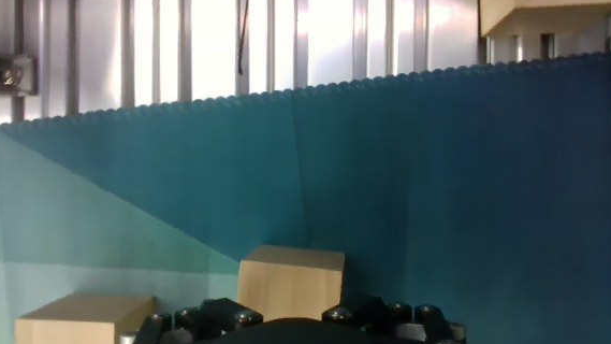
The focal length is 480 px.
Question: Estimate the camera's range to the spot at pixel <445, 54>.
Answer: Approximately 320 millimeters.

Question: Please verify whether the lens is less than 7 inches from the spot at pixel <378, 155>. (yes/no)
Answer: No.

